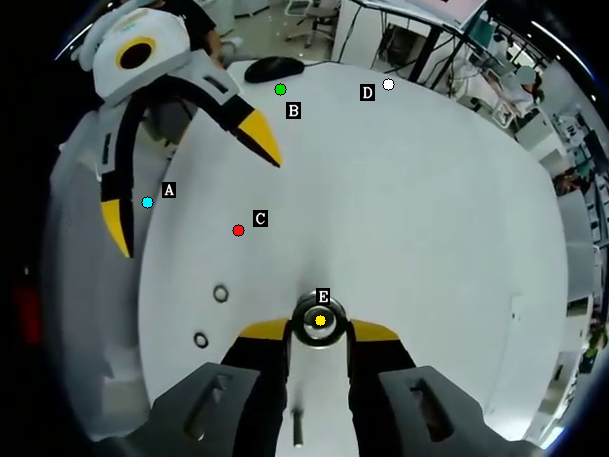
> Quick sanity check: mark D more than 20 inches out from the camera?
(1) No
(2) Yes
1
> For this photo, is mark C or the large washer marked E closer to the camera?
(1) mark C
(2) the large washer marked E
2
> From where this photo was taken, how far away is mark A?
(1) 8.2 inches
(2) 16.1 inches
1
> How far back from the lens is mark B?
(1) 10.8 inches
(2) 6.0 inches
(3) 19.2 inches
1
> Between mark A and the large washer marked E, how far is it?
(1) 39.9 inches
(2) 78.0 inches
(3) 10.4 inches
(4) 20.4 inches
3
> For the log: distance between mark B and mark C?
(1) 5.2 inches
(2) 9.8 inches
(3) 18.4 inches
2
